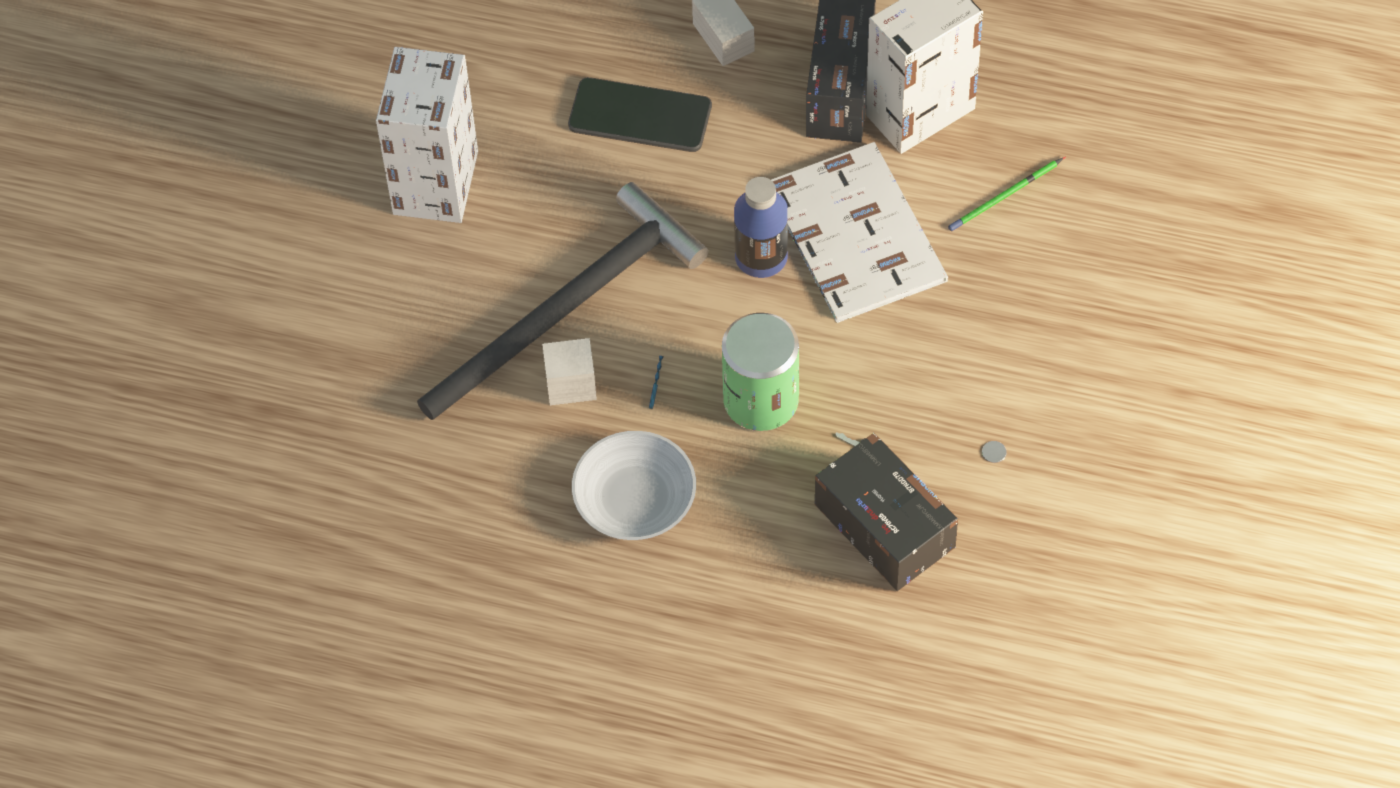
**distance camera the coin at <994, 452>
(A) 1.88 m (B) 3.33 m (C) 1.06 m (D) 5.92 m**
(B) 3.33 m

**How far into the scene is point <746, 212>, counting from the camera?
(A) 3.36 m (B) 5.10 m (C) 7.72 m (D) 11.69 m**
(A) 3.36 m

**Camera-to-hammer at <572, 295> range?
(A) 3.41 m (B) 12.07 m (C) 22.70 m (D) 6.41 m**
(A) 3.41 m

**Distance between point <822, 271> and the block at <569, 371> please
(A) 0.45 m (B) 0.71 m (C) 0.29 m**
(C) 0.29 m

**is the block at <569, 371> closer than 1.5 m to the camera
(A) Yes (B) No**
(B) No

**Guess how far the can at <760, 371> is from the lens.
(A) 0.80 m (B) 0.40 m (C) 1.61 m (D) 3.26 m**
(D) 3.26 m

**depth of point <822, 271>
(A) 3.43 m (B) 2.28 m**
(A) 3.43 m

